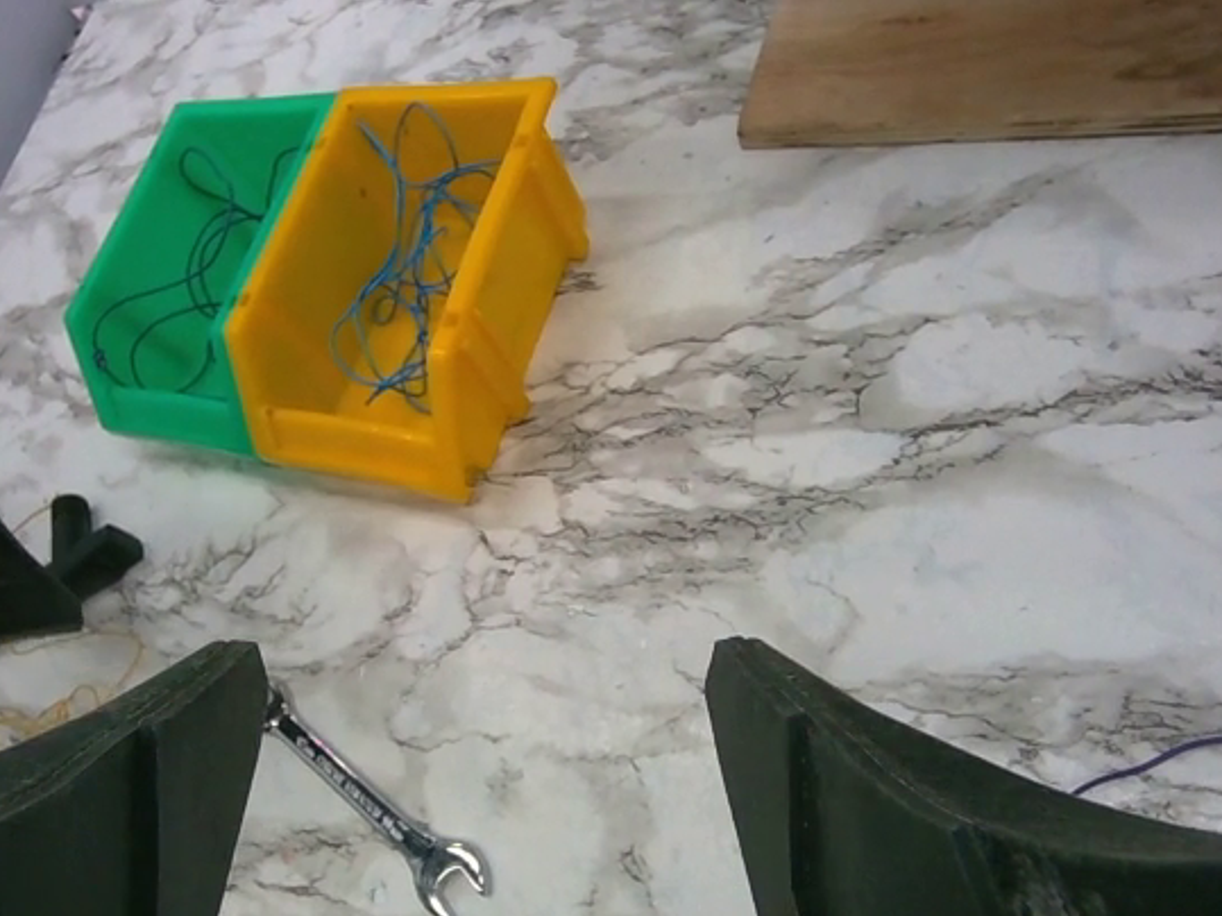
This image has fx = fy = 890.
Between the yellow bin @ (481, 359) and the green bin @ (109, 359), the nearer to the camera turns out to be the yellow bin.
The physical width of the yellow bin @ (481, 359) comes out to 13.1 centimeters.
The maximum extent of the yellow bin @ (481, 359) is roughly 18.9 centimeters.
